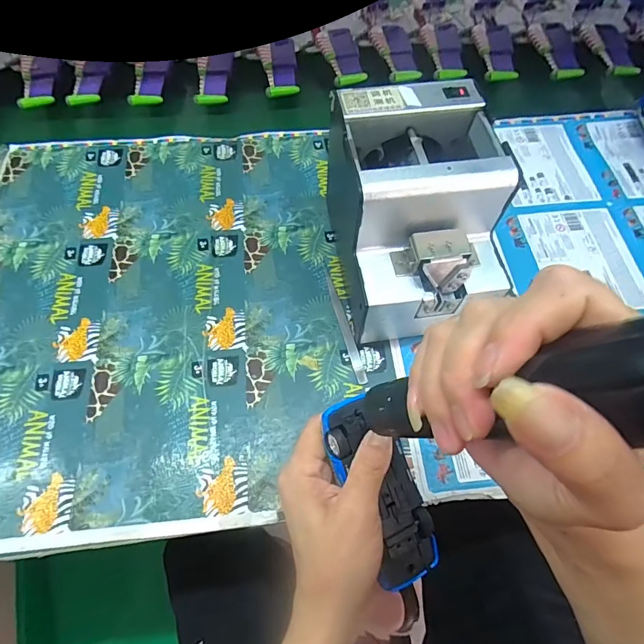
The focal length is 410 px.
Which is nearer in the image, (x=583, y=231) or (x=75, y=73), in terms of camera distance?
(x=583, y=231)

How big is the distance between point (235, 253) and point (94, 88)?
32.0cm

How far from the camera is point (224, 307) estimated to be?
412 millimetres

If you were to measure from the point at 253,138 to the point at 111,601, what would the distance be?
1.019 metres

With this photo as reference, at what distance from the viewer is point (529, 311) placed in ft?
0.457

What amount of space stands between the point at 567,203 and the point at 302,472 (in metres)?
0.444

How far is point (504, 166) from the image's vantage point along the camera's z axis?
30.9 centimetres

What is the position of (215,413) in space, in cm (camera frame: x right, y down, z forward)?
(-9.5, 8.2, 36.3)

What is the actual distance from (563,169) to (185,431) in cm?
53.4

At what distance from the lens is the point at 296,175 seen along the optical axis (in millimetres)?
496

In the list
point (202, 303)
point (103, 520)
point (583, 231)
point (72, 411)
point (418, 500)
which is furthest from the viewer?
point (583, 231)

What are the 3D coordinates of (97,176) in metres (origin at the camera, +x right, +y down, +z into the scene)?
(-0.269, -0.175, 0.485)

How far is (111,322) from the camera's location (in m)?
0.400

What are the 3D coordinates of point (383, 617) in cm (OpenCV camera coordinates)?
(11.6, 55.4, 76.0)

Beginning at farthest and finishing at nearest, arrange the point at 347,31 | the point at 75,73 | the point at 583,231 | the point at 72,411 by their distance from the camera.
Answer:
the point at 347,31 > the point at 75,73 > the point at 583,231 > the point at 72,411

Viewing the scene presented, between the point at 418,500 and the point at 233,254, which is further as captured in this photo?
the point at 233,254

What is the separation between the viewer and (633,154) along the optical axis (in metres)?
0.529

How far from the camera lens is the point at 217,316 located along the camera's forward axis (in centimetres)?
40.7

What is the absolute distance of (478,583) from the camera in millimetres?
387

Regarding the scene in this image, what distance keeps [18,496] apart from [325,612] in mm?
264

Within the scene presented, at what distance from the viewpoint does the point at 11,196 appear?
0.465 m

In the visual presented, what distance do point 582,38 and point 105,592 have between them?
1.388m
